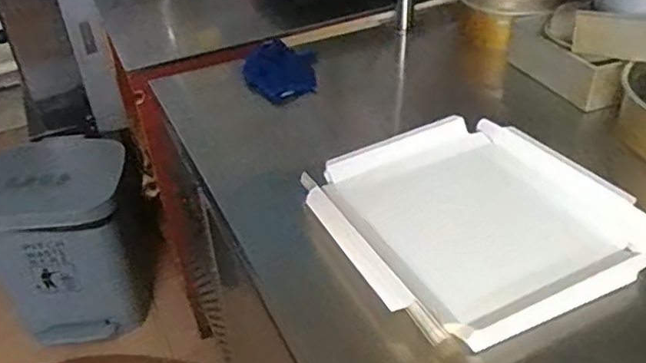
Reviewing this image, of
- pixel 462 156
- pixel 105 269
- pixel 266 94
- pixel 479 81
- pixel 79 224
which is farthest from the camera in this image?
pixel 105 269

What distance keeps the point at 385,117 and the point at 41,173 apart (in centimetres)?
81.0

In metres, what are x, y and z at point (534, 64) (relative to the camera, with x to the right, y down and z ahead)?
(0.360, -0.201, 1.041)

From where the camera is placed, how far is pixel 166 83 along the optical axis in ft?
3.71

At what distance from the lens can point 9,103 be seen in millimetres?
2480

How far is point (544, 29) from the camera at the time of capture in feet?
3.38

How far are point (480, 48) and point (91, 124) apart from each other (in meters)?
1.09

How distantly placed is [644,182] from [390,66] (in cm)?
58.3

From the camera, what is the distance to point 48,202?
132.0cm

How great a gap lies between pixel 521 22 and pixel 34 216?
106.5 centimetres

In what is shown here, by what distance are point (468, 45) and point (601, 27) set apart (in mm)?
312

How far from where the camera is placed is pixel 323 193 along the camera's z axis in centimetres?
74.6

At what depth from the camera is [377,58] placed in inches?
51.23

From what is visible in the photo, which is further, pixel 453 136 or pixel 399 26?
pixel 399 26

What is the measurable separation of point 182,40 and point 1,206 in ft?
1.93

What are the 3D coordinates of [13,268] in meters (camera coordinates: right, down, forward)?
(-0.729, 0.206, 1.384)

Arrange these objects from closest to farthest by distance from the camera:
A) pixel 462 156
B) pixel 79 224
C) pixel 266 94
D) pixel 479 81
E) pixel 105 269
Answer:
pixel 462 156 < pixel 266 94 < pixel 479 81 < pixel 79 224 < pixel 105 269

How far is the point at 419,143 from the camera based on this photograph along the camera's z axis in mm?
822

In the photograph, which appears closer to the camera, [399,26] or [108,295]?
[399,26]

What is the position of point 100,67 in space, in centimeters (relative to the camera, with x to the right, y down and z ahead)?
(-59.0, -30.3, 156.4)

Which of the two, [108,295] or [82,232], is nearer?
[82,232]

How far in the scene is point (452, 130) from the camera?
2.775ft

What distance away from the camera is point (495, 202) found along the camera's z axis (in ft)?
2.66
